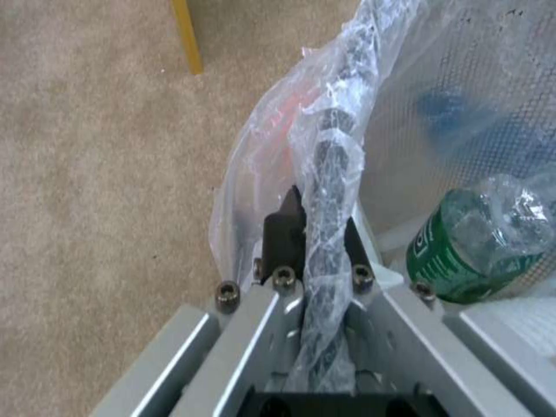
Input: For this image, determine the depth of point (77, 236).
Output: 487 mm
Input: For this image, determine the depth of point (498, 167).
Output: 205 mm
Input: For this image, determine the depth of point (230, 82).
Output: 591 mm
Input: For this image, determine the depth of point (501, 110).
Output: 184 mm
